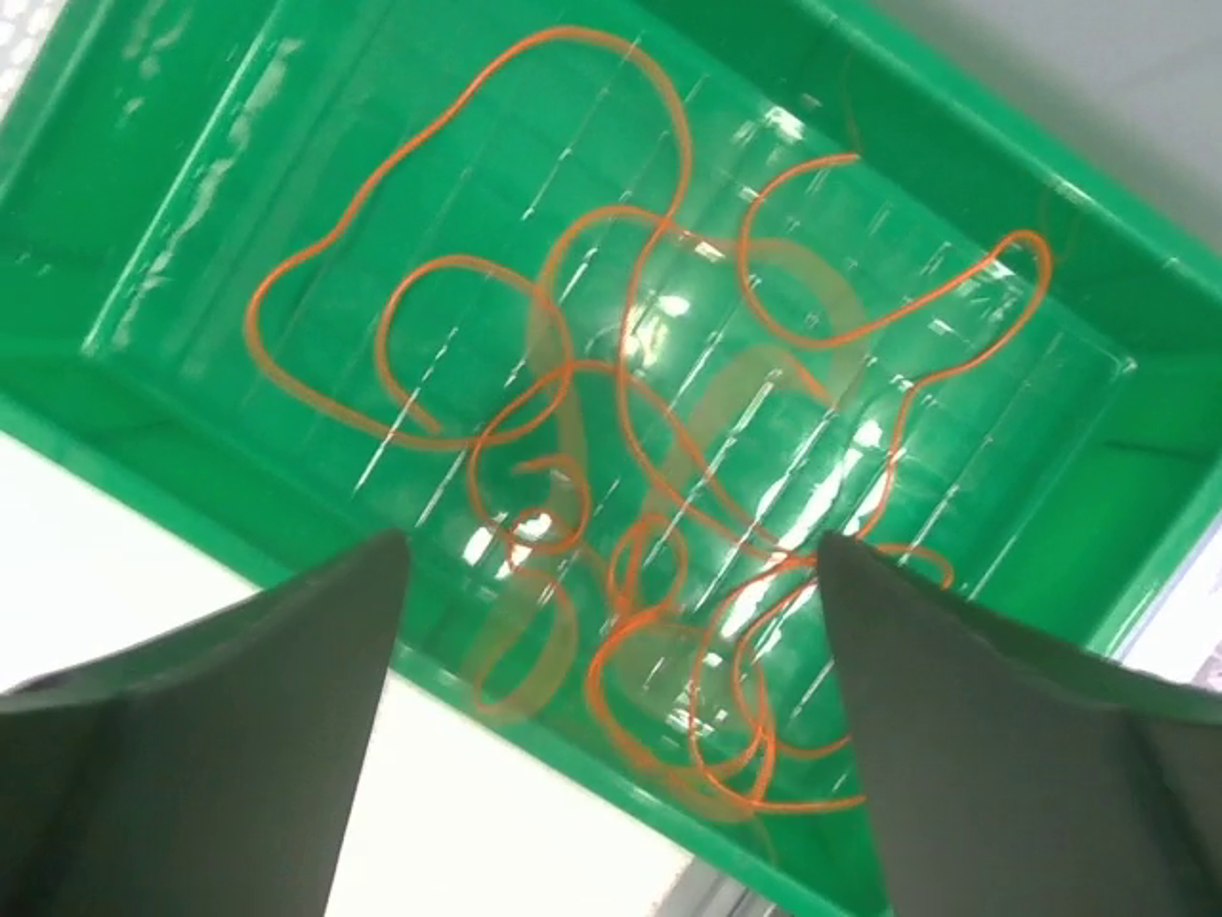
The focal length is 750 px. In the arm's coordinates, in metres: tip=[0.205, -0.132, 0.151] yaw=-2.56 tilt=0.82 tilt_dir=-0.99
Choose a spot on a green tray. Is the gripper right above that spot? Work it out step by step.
Green tray: at (172, 191)
Going straight down, the gripper lands at: (617, 485)
Offset right in the image ≈ -0.168 m
Offset up in the image ≈ 0.113 m
Image right, in the arm's axes = (cos(yaw), sin(yaw)) = (cos(-2.56), sin(-2.56)) = (-0.836, -0.549)
Image up, in the arm's axes = (-sin(yaw), cos(yaw)) = (0.549, -0.836)
Move = offset right × image right + offset up × image up = -0.168 × (-0.836, -0.549) + 0.113 × (0.549, -0.836) = (0.202, -0.002) m
Goal = tip + move = (0.205, -0.132) + (0.202, -0.002) = (0.407, -0.134) m
Length of the move = √(0.202² + (-0.002)²) = 0.202 m
Lined up (within 0.02 m)? 0.202 ≥ 0.02, so no
